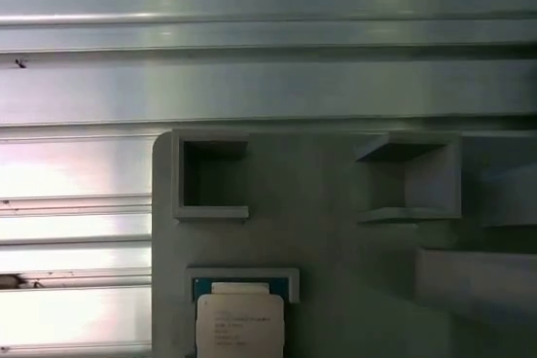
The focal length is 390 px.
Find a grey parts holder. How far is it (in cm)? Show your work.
Position in the image: (414, 167)
Edges: (368, 178), (460, 176)
Span in pixels = √((460 - 368)² + (178 - 176)²) = 92 px
Real span ≈ 4.6 cm
Distance from the camera = focal length · real span / span in pixels = 390 · 4.6 / 92 = 19.5 cm
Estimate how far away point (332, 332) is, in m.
0.204
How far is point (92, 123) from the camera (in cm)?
20.8
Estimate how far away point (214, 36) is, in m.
0.209
